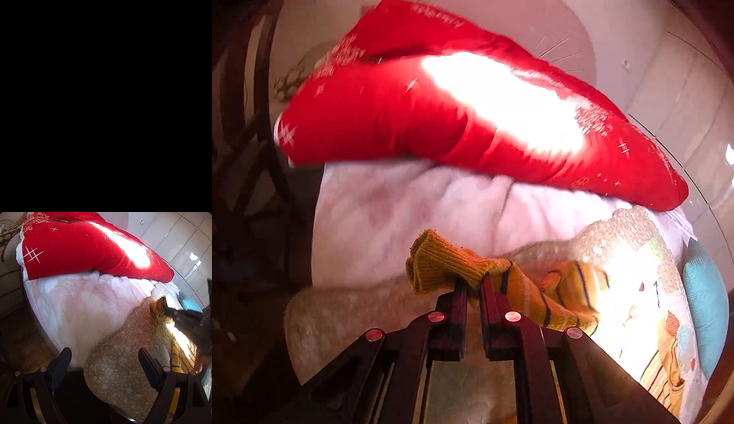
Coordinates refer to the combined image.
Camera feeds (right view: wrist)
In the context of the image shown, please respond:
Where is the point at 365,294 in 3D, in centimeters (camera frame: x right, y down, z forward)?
(-9.5, 6.4, 15.8)

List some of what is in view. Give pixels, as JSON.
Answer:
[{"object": "orange striped knit garment", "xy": [525, 290]}]

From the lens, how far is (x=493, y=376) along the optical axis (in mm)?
145

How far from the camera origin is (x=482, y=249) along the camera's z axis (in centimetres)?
23.0

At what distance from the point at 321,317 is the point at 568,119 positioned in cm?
41.0

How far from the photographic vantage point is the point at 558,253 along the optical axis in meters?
0.26

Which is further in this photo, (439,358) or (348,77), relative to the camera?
(348,77)

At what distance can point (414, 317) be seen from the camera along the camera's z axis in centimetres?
16.1

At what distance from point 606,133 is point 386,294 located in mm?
427

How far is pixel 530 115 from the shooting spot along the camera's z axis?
0.24 m

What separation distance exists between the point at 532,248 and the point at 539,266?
2.6cm

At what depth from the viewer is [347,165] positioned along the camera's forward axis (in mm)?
235

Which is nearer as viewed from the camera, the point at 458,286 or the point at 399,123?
the point at 458,286

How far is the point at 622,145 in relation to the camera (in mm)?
302

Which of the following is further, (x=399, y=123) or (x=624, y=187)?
(x=624, y=187)

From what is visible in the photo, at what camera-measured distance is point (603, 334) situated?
0.20 meters

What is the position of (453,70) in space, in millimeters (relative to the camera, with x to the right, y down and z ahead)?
(-25, -223, 229)

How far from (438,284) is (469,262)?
0.077 feet
